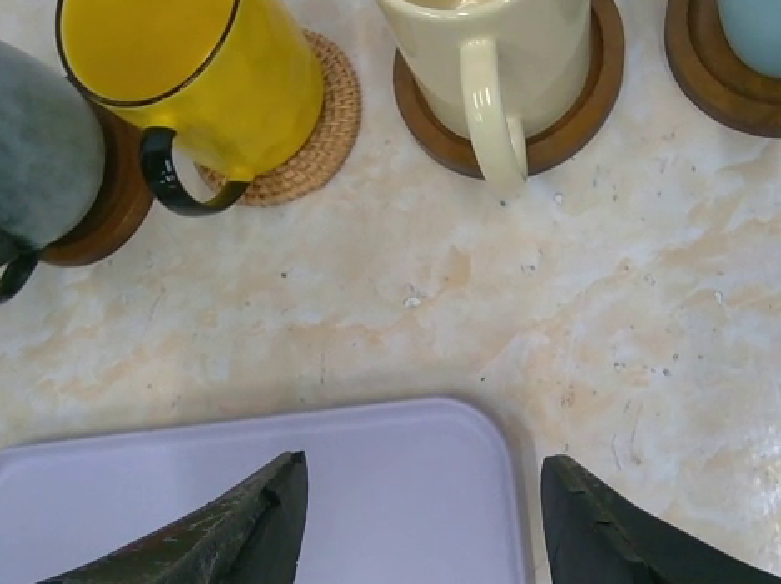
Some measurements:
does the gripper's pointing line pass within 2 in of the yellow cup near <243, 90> no
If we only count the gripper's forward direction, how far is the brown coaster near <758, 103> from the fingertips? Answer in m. approx. 0.188 m
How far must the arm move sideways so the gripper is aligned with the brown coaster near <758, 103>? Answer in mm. 140 mm to the right
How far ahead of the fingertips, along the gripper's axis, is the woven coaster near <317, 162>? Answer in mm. approx. 217 mm
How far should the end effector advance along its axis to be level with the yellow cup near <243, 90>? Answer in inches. approx. 7.3 in
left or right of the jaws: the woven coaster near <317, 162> left
